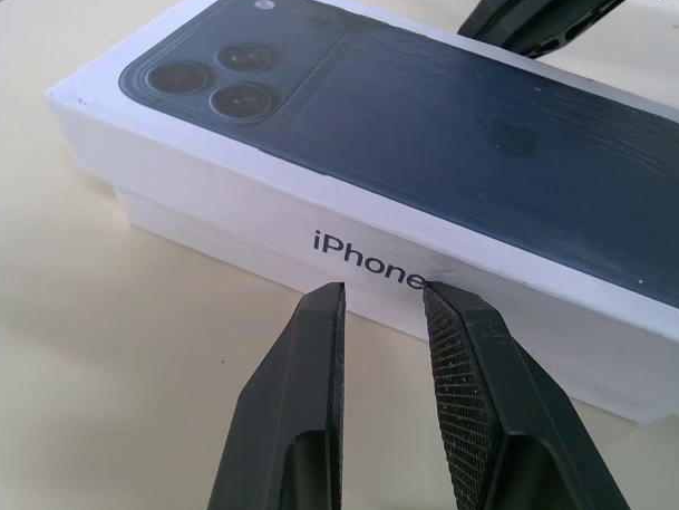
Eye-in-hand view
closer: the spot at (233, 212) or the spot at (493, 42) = spot at (233, 212)
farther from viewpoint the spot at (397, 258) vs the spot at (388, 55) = spot at (388, 55)
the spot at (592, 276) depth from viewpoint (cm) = 8.9
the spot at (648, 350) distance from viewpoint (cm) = 9.1
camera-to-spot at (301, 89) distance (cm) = 11.4
